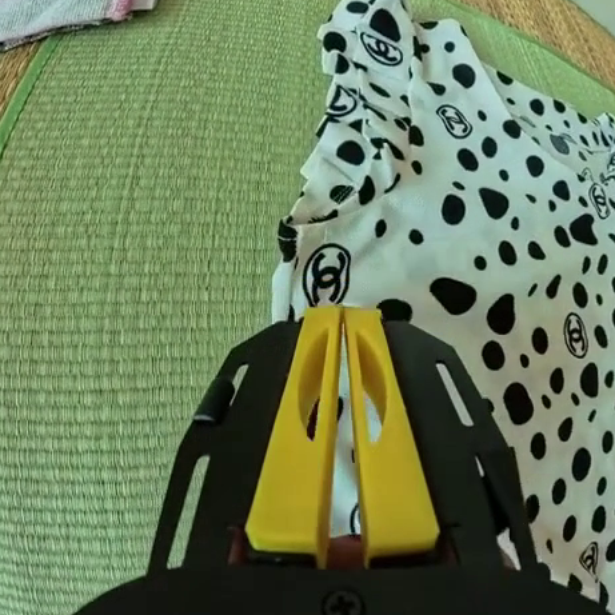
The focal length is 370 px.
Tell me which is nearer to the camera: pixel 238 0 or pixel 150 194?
pixel 150 194

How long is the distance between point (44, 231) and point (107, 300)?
0.05 metres

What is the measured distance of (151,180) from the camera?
18.9cm

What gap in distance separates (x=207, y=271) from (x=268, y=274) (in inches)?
1.23

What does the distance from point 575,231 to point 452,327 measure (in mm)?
167

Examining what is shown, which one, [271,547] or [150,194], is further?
[150,194]

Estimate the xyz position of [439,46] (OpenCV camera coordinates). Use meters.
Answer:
(0.105, -0.222, 0.260)

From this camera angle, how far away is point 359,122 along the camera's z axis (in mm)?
223

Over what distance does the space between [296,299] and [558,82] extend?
411 millimetres

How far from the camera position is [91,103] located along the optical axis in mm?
190

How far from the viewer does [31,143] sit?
175mm

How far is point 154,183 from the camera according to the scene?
18.9 centimetres

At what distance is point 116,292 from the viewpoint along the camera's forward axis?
171 mm

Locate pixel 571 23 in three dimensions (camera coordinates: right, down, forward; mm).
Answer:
(404, -466, 399)

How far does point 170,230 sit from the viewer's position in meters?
0.18

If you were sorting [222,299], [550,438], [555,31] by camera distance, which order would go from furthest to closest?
[555,31], [550,438], [222,299]

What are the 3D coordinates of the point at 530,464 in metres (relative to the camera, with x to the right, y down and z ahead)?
(0.142, 0.101, 0.200)

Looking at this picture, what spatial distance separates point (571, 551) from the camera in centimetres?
19.1

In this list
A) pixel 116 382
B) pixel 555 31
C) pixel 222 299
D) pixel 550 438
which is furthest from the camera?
pixel 555 31

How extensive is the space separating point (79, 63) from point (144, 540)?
280 mm

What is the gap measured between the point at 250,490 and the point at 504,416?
0.629 ft

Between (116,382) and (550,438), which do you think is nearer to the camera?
(116,382)

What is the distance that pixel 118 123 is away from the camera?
19.1 centimetres
